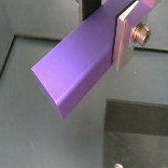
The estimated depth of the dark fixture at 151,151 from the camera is 26.5cm.
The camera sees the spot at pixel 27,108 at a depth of 30.7cm.
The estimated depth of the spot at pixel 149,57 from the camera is 35.9cm.
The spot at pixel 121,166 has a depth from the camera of 24.9cm.
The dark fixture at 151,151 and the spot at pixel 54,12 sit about 27.7cm from each other.
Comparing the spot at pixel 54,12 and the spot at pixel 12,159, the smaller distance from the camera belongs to the spot at pixel 12,159.
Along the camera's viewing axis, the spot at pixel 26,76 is 33.6cm out.
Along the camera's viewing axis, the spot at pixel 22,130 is 28.9cm out.
